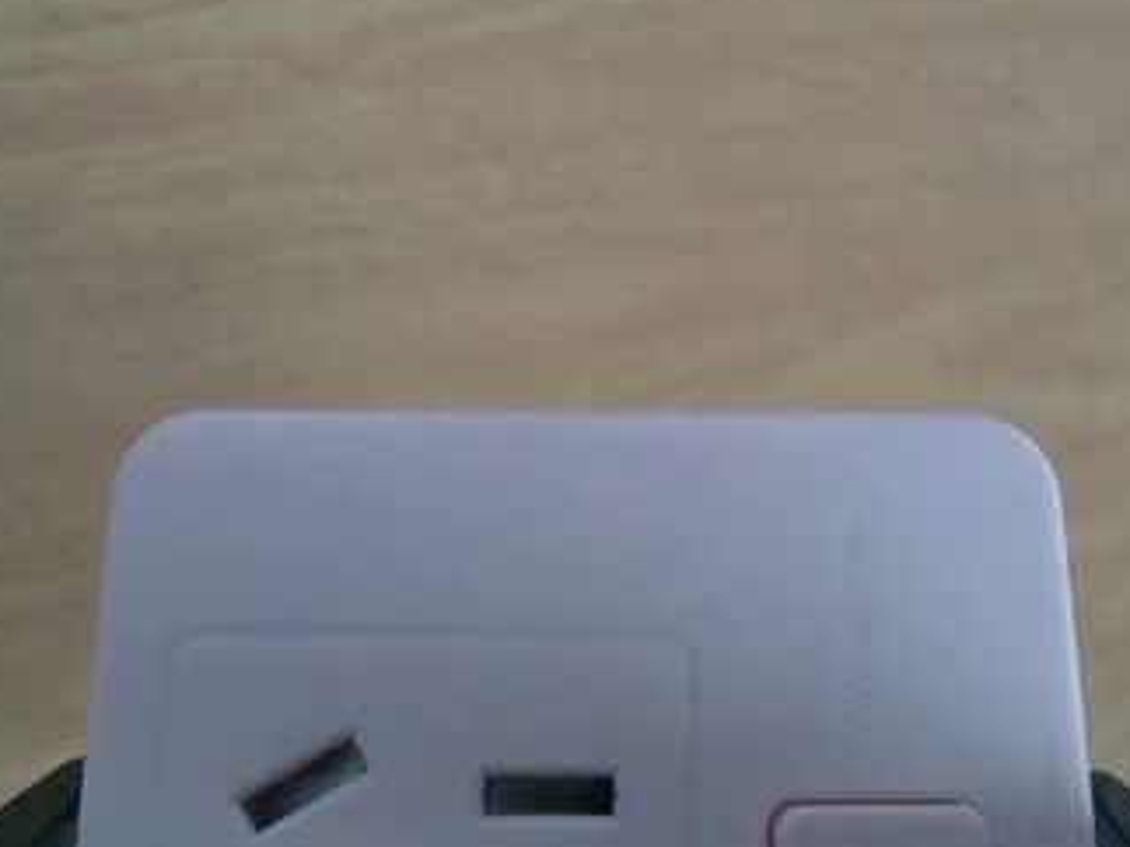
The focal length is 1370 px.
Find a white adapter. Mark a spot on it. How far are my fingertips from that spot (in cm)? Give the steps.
Where the fingertips would meet: pixel (589, 843), depth ≈ 9.5 cm
White adapter: pixel (585, 824), depth ≈ 7.7 cm
Forward = object depth - fingertip depth = 7.7 - 9.5 = -1.8 cm
Right of the fingertips ≈ 0.0 cm
Down from the fingertips ≈ -0.7 cm
Total distance = √(forward² + right² + down²) = √((-1.8)² + 0.0² + (-0.7)²) = 1.9 cm
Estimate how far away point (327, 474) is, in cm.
8.4
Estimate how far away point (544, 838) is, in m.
0.077
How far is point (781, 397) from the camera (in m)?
0.274
